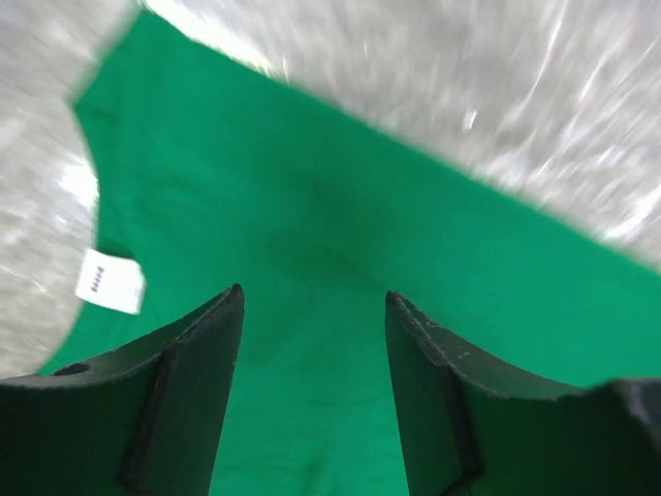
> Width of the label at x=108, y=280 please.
1.4in
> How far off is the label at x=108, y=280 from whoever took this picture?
8.6in
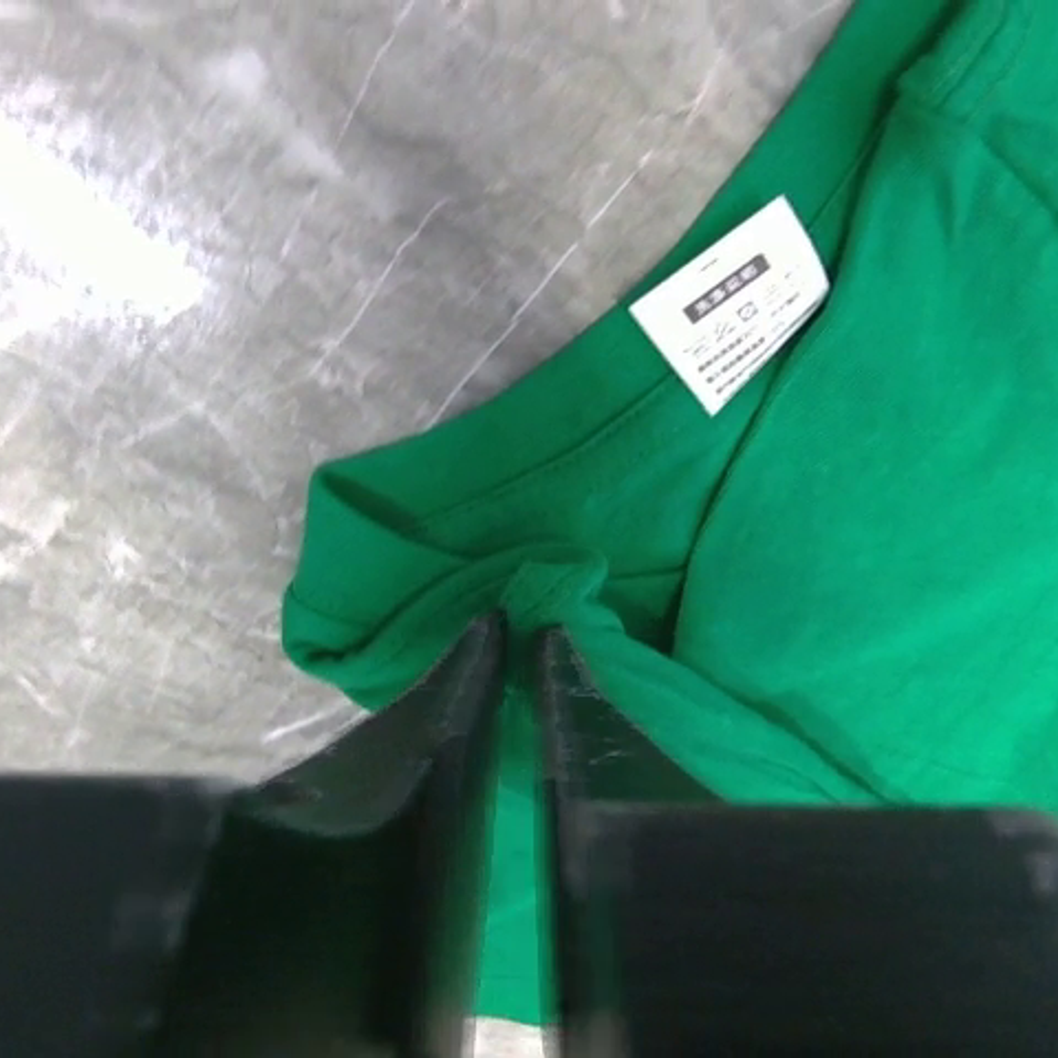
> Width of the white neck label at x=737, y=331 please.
1.2in
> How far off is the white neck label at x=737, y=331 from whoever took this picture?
6.0in
